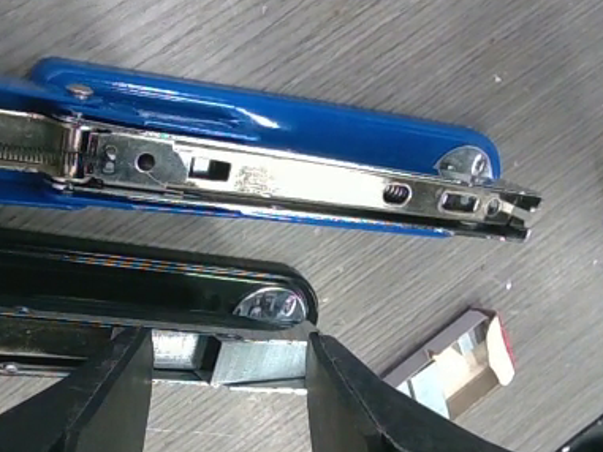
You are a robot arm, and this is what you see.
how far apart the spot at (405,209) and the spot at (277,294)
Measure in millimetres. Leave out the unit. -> 43
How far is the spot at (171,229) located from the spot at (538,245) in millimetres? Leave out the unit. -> 155
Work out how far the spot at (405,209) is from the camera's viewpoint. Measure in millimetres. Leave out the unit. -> 176
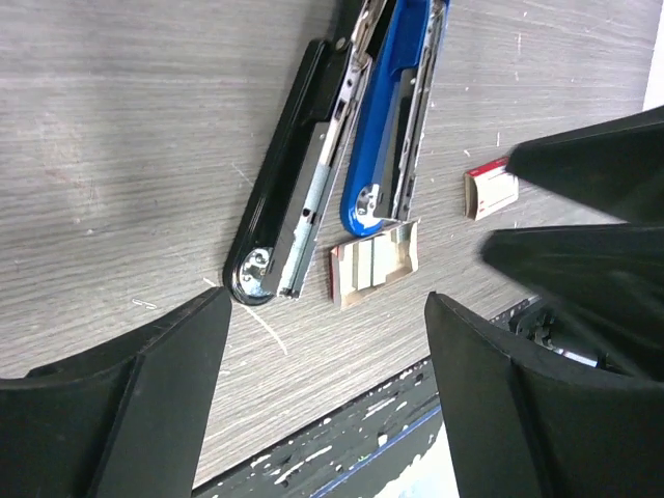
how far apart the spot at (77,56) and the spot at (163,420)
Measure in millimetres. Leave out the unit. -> 149
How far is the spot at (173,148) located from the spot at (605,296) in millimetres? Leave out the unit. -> 182
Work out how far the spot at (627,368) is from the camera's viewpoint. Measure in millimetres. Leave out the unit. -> 124
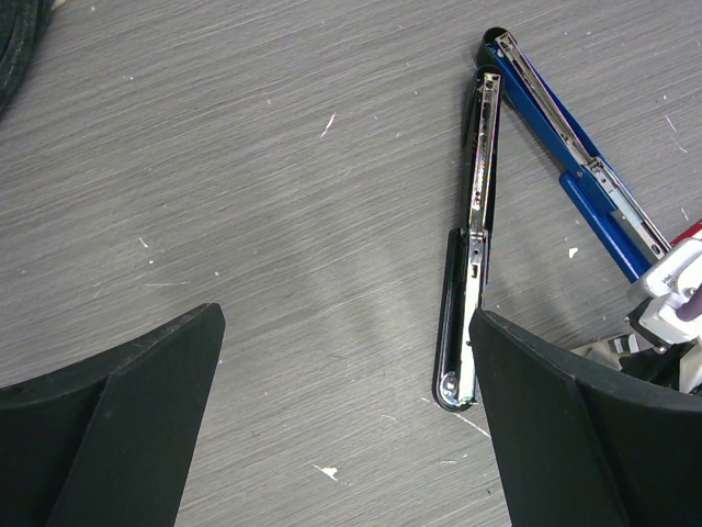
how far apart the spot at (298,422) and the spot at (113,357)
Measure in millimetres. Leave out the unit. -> 282
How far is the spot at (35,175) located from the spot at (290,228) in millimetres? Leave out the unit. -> 221
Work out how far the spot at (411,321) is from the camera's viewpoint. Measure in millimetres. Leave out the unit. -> 365
